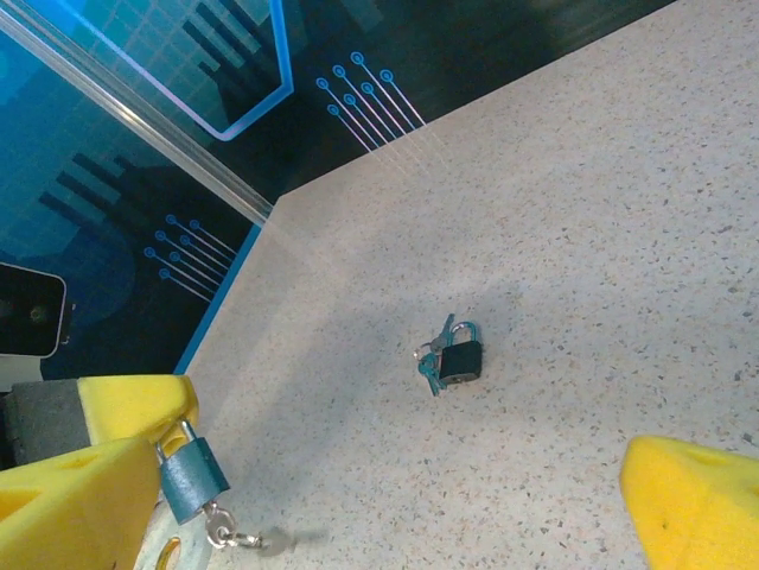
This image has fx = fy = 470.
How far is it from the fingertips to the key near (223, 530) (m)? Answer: roughly 0.125 m
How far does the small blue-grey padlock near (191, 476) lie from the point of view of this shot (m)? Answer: roughly 0.183 m
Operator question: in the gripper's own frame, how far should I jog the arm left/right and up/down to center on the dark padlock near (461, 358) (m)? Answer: right by 0.058 m; down by 0.128 m
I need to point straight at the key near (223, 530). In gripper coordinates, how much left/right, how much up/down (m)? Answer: left by 0.064 m; down by 0.094 m
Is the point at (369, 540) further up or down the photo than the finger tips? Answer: down
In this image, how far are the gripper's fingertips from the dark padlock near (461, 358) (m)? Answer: roughly 0.264 m
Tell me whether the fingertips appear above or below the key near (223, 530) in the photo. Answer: above
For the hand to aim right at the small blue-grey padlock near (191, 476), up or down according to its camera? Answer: down
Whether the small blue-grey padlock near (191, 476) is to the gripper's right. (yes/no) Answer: no
